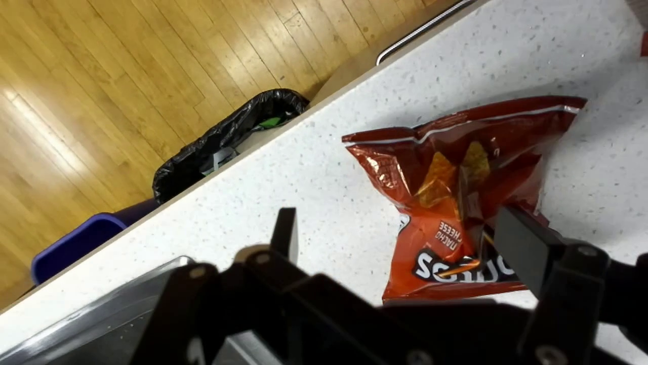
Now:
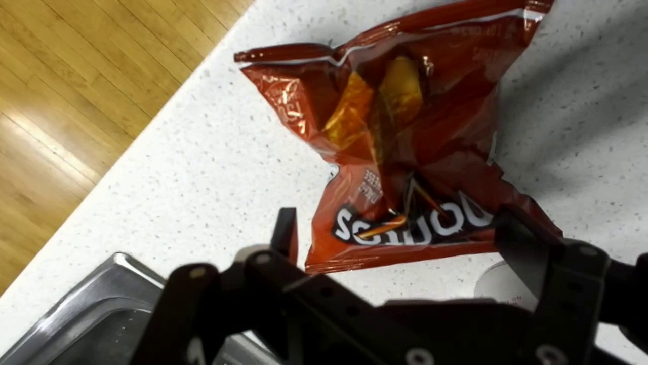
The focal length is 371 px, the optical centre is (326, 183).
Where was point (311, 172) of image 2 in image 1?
[377, 214]
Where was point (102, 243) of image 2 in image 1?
[172, 245]
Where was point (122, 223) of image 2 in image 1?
[197, 231]
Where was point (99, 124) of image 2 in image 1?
[114, 120]
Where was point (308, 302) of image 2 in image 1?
on the gripper
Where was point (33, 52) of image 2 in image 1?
[63, 43]
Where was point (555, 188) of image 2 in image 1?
hidden
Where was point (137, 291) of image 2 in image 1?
hidden
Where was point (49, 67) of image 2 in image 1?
[76, 58]
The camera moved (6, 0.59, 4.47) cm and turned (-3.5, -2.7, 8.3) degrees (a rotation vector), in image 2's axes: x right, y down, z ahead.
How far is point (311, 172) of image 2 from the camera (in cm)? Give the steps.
Same point in image 1: (377, 214)
Lens distortion: small
With the camera's turn undone = (377, 214) rotated by (3.5, 2.7, -8.3) degrees = (397, 183)
Shift in x = 397 - 311 = 86 px
Pixels from centre = 397 - 326 = 71 px
Depth = (focal length * move right - pixels from centre * move ahead) / shift = (371 * 6 - 71 * 4.47) / 86 = (2226 - 317.37) / 86 = 1908.63 / 86 = 22.2 cm
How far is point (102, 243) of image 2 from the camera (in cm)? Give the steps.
Same point in image 1: (172, 245)
Lens distortion: small
With the camera's turn undone = (172, 245) rotated by (3.5, 2.7, -8.3) degrees = (202, 241)
Shift in x = 202 - 102 = 100 px
Pixels from centre = 202 - 326 = -124 px
Depth = (focal length * move right - pixels from centre * move ahead) / shift = (371 * 6 - (-124) * 4.47) / 100 = (2226 - (-554.28)) / 100 = 2780.28 / 100 = 27.8 cm
